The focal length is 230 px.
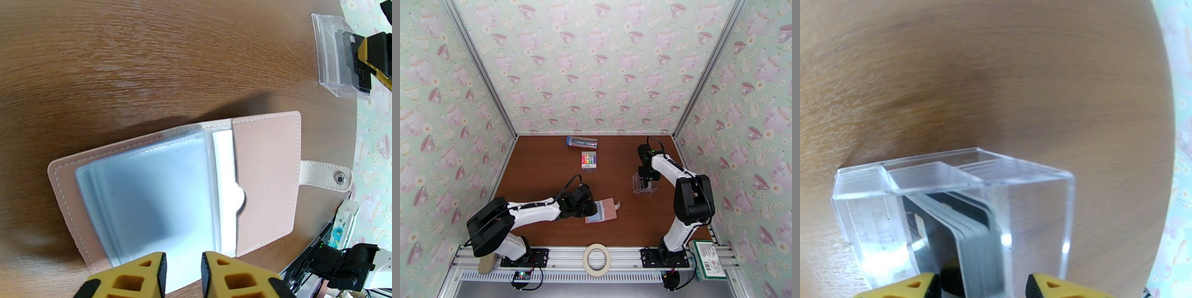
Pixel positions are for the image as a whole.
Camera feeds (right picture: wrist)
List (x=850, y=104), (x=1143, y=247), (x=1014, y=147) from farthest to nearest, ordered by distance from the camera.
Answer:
(x=1143, y=247) > (x=1014, y=147) > (x=850, y=104)

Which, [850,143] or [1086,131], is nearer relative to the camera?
[850,143]

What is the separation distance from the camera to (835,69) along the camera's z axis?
105mm

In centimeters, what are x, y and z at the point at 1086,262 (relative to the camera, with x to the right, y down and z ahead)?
(8.9, 10.8, 18.6)

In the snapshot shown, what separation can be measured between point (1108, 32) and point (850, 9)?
0.198 metres

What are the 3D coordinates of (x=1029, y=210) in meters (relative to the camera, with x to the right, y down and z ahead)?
(0.024, 0.043, 0.156)

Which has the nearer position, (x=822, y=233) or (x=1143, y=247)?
(x=822, y=233)

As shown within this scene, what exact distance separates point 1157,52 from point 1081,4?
11.2cm

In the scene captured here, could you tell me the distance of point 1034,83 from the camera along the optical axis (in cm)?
14.2

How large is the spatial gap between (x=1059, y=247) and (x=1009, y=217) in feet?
0.198

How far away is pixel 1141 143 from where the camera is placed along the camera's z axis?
181 mm

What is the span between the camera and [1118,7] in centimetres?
15.3

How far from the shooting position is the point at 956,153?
13.5 cm

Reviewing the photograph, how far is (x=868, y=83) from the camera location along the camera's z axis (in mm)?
113

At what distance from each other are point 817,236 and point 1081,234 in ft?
0.709

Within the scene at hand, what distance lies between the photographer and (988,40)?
13.0cm

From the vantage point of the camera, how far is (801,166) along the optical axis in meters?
0.105
